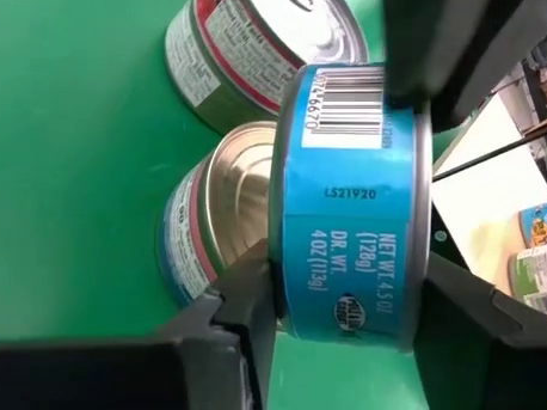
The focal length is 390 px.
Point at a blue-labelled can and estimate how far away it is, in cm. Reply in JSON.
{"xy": [351, 195], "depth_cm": 8.0}
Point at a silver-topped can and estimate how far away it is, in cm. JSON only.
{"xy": [214, 207], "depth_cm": 12.1}
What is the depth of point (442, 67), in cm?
7.9
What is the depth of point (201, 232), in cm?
12.2
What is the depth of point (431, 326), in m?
0.08
